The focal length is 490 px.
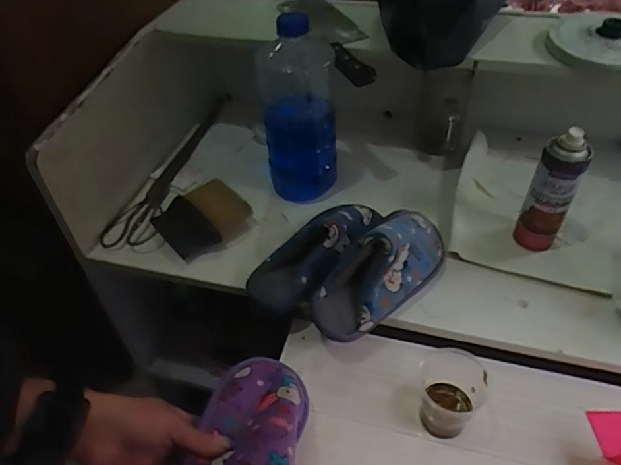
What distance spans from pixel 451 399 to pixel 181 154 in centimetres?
57.2

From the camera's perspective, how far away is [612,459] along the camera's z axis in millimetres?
478

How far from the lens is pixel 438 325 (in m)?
0.564

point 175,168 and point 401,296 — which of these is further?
point 175,168

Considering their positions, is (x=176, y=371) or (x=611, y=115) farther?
(x=176, y=371)

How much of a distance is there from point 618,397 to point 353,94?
587 millimetres

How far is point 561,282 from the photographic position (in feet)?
2.001

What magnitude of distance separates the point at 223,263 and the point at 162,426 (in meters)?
0.293

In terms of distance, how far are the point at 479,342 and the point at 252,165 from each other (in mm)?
446

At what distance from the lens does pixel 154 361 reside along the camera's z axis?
2.921 feet

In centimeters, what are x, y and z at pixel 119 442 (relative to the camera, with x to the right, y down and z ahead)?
(-14.9, 16.5, 38.1)

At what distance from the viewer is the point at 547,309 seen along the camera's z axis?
0.579 meters

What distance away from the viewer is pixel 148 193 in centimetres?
73.5

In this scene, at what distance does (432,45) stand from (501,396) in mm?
421

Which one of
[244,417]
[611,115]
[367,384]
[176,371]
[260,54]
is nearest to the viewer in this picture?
[244,417]

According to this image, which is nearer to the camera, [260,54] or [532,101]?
[260,54]

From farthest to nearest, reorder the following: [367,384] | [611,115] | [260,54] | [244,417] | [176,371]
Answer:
[176,371] → [611,115] → [260,54] → [367,384] → [244,417]

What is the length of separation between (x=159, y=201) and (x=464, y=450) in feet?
1.753

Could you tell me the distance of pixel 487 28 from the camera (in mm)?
692

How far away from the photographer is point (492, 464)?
495mm

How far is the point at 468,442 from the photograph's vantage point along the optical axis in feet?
1.670

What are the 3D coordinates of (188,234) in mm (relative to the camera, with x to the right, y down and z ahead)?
(-172, 3, 685)

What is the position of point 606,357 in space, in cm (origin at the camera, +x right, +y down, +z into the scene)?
(32.6, 13.8, 53.6)
